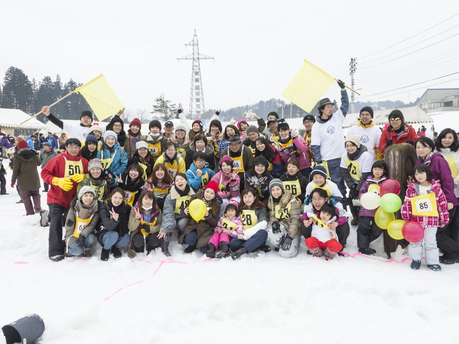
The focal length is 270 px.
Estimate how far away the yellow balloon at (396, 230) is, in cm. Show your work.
Edges: (396, 219), (396, 239)
Physical span ≈ 29.6 cm
Span in the image = 239 − 219 = 20 px
Depth = focal length × physical span / span in the image = 270 × 29.6 / 20 = 399.6 cm
